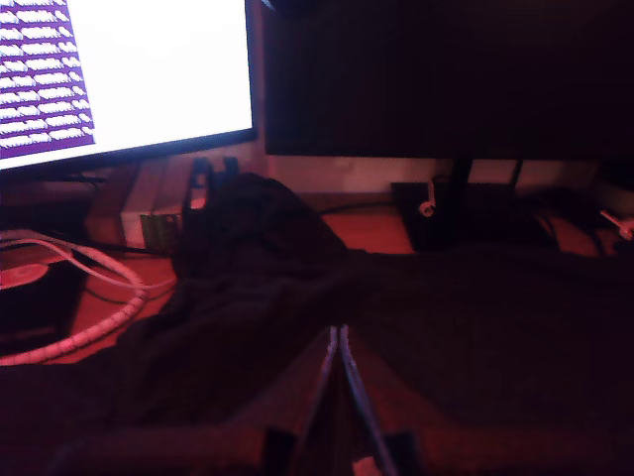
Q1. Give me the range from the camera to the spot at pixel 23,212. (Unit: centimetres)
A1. 56.4 cm.

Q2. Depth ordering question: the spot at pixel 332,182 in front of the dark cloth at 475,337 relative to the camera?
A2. No.

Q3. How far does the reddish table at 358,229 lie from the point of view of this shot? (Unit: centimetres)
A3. 58.6 cm.

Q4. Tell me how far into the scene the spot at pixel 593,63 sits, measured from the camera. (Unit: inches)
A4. 18.4 in.

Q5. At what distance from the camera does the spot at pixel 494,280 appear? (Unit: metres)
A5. 0.477 m.

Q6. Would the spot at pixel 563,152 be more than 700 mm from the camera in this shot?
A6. No.

